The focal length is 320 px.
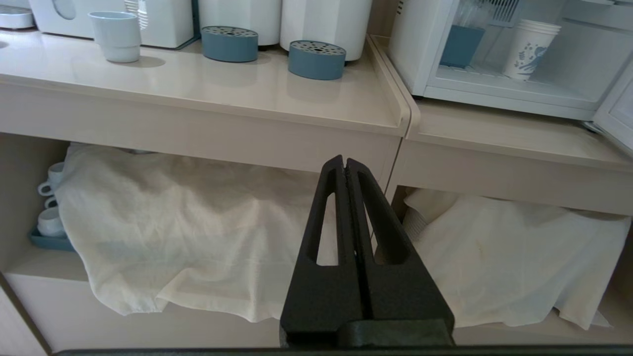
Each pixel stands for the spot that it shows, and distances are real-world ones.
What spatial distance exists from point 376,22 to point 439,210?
66.6 cm

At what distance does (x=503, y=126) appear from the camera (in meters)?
0.574

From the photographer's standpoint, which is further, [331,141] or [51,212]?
[51,212]

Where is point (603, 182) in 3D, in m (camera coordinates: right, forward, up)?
(0.489, 0.538, -0.003)

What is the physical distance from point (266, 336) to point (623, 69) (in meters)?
0.954

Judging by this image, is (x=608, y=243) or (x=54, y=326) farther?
(x=54, y=326)

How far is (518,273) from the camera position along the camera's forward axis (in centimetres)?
78.0

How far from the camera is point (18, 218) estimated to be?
2.530 ft

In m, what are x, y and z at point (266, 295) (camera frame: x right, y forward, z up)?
(-0.120, 0.773, -0.279)

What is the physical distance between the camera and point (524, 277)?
2.566 feet

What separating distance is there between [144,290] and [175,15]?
0.630 meters

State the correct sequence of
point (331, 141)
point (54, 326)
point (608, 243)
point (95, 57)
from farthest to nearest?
point (54, 326) > point (608, 243) > point (95, 57) > point (331, 141)

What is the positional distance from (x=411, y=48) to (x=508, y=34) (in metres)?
0.281

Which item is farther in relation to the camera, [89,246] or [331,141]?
[89,246]

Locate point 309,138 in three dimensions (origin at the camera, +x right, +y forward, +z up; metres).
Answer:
(-0.011, 0.519, 0.067)

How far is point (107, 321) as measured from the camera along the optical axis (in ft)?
2.780

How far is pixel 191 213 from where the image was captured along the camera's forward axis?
0.750 m

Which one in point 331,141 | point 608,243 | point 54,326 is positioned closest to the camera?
point 331,141

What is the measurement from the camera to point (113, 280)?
2.503 ft

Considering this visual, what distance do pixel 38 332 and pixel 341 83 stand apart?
106.7 cm

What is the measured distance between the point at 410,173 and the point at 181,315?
25.94 inches

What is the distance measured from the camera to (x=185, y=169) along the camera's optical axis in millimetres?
802

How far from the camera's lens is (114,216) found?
0.766 meters
